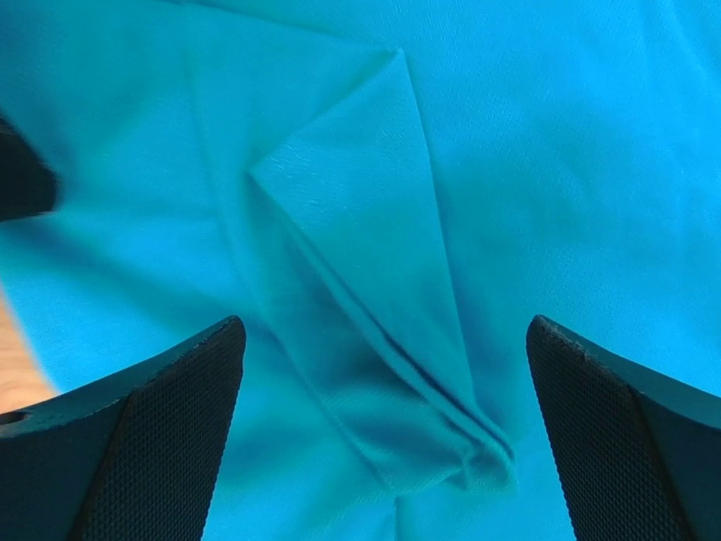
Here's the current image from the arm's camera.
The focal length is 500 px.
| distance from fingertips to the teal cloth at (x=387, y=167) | 5cm |
